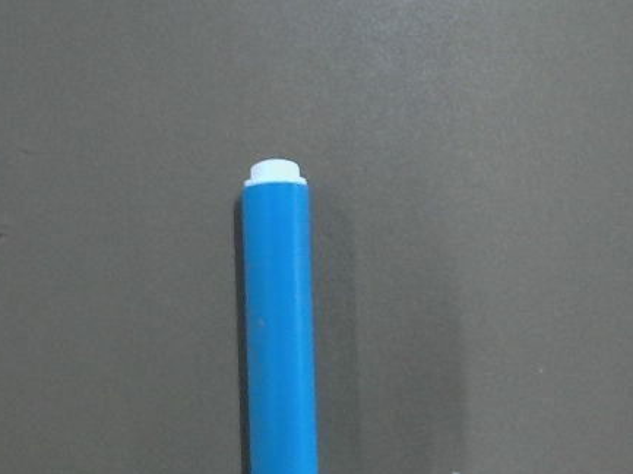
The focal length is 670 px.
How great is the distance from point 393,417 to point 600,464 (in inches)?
2.08

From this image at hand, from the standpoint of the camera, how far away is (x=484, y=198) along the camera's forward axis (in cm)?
17.5

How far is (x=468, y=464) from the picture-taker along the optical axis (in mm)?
169

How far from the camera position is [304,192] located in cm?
16.0

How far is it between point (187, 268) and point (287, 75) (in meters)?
0.055

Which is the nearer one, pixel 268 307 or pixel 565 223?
pixel 268 307

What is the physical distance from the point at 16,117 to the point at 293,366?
0.091 metres

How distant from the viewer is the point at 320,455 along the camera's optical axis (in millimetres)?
165

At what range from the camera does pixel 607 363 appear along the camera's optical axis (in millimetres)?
176

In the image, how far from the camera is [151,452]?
0.159m

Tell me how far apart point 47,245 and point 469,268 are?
0.105 m

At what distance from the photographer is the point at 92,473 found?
0.157 meters

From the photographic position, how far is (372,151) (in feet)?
0.566

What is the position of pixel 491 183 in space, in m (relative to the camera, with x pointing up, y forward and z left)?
(0.014, 0.176, -0.044)

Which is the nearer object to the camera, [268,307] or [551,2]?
[268,307]

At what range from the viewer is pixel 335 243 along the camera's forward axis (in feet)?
0.556

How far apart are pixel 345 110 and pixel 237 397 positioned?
76 mm

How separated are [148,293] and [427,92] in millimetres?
87

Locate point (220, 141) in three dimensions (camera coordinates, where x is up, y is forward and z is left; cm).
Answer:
(2.4, 16.8, 2.4)

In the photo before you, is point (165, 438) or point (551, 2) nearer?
point (165, 438)

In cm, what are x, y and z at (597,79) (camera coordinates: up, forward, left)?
(4.1, 18.2, -7.3)
